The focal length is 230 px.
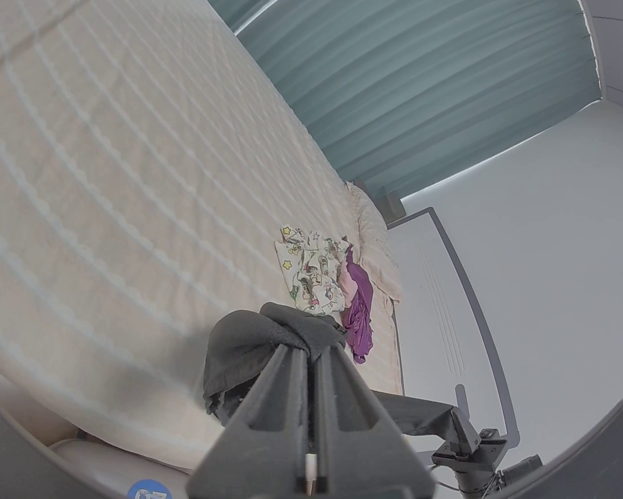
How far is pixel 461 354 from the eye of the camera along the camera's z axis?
0.867 m

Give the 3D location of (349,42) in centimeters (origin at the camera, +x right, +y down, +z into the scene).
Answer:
(24.9, -130.8, 110.7)

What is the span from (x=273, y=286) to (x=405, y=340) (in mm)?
862

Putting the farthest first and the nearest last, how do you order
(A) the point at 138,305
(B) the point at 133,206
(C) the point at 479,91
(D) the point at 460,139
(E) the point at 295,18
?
(D) the point at 460,139 > (C) the point at 479,91 > (E) the point at 295,18 > (B) the point at 133,206 > (A) the point at 138,305

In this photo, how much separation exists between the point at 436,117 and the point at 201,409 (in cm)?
193.4

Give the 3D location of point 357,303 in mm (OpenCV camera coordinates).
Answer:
(144, 173, 720)

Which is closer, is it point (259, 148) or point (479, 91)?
point (259, 148)

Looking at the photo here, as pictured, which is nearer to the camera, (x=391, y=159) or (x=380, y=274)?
(x=380, y=274)

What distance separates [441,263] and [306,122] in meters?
1.322

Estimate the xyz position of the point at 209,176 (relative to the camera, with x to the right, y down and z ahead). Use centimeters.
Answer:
(-23.0, -16.0, 47.3)

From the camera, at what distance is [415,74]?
1.192 m

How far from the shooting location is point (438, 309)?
1.073 meters

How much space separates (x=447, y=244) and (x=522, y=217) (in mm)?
492

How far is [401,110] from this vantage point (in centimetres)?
138.5

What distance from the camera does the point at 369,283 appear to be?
0.764m

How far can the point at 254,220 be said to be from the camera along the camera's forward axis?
55.9cm

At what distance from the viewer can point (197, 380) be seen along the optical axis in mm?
303

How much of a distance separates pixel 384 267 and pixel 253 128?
0.868 meters

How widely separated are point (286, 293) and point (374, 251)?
655mm

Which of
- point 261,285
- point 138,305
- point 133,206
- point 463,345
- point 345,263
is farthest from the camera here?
point 463,345

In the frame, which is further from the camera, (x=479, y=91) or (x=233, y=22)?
(x=479, y=91)

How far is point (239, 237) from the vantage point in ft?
1.619

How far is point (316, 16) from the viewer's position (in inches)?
39.58
